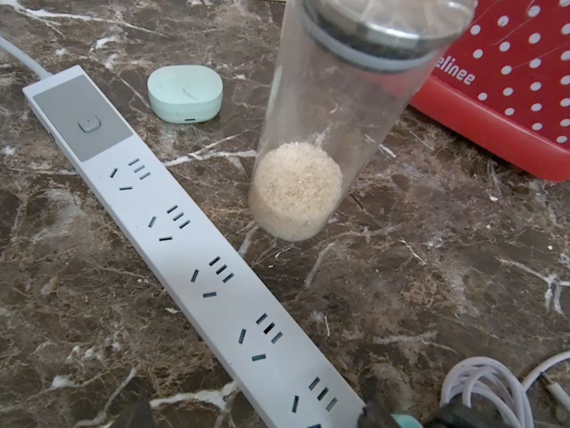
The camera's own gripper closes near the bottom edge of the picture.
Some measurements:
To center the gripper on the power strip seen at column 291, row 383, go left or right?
Right.
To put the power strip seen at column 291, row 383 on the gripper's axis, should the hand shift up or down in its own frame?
Down.
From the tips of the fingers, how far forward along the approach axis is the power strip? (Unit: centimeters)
5.9 centimeters.
